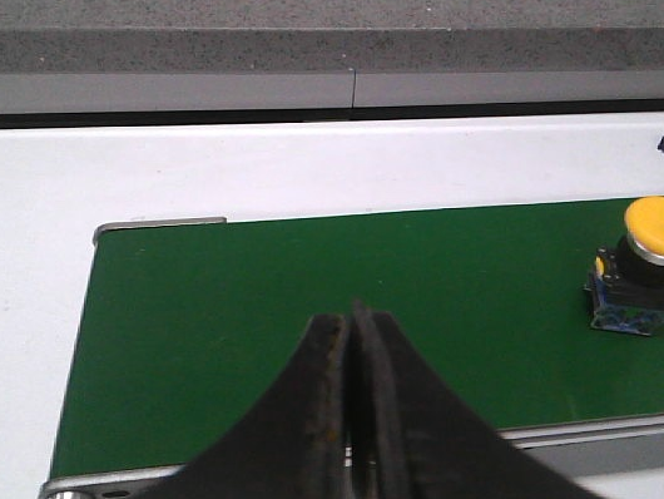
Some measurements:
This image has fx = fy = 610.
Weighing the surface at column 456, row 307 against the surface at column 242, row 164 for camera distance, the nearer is the surface at column 456, row 307.
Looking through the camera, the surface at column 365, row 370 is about 0.10 m away.
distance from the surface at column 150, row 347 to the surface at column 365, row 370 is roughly 0.25 m
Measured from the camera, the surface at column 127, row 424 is 0.30 m away.
